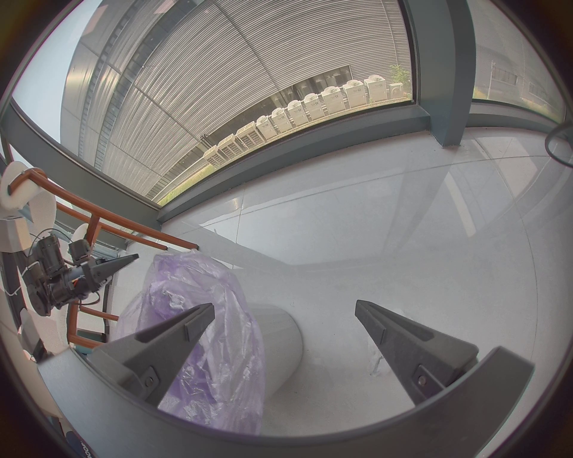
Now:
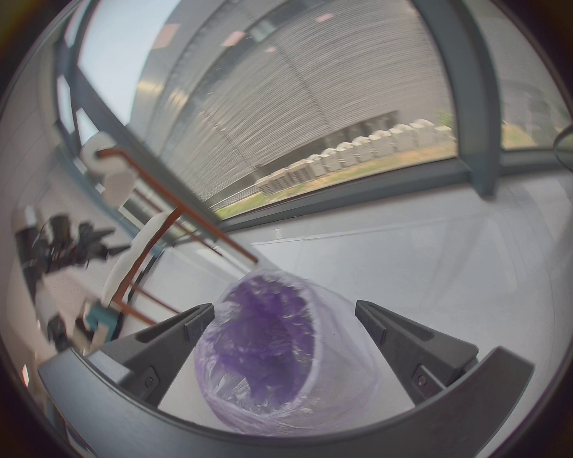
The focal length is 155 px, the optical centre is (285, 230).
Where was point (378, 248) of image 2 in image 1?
[335, 205]
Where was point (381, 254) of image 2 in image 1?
[339, 211]
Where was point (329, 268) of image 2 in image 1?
[285, 233]
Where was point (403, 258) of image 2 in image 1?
[363, 213]
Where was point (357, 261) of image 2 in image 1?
[313, 221]
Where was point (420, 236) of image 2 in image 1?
[379, 188]
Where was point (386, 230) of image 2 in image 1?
[342, 186]
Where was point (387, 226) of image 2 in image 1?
[342, 182]
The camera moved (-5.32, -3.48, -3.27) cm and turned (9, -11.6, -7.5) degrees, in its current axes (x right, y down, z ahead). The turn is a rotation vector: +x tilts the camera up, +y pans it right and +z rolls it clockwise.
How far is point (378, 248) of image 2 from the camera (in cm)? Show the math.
Same point in image 1: (335, 205)
Lens distortion: too large to triangulate
Depth by eye: about 39.8 cm
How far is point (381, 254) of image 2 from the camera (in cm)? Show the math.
Same point in image 1: (339, 211)
Lens distortion: too large to triangulate
Depth by eye: about 38.3 cm
